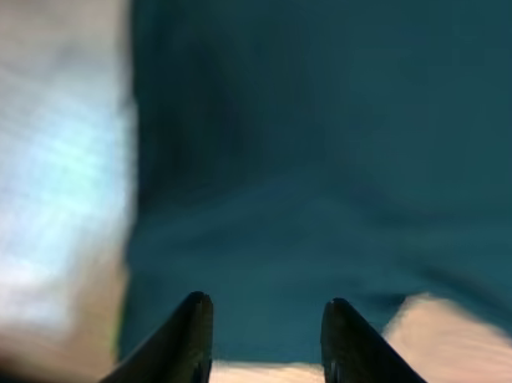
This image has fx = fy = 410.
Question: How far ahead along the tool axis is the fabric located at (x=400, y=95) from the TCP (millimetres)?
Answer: Around 113 millimetres.

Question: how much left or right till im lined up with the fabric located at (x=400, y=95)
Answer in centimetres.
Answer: Right 6.1 centimetres.

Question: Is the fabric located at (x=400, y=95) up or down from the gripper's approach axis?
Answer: Up.

